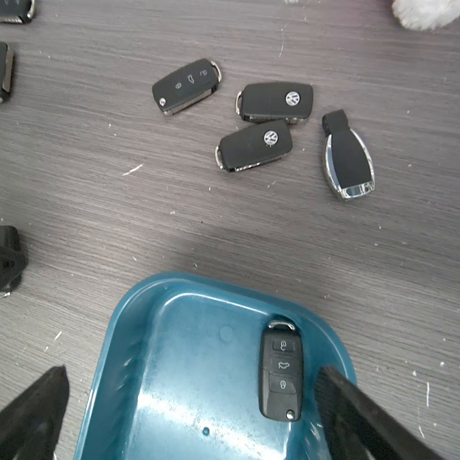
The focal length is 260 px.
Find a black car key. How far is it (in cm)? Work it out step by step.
Position in the image: (188, 85)
Endpoints: (179, 69), (196, 102)
Size in pixels = √((196 − 179)² + (102 − 69)²) = 37 px
Actual size ≈ 3.5 cm
Depth = focal length × actual size / size in pixels = 260 × 3.5 / 37 = 24.6 cm
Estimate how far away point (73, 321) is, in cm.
26.0
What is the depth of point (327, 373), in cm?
8.8
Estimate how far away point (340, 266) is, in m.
0.222
